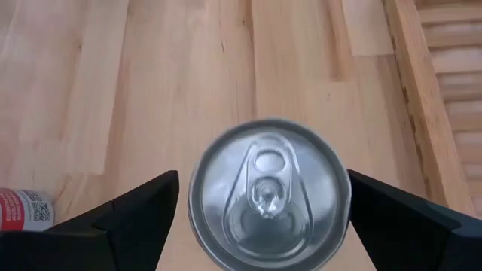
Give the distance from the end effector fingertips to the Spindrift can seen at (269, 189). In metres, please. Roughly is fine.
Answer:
Around 0.02 m, I'd say.
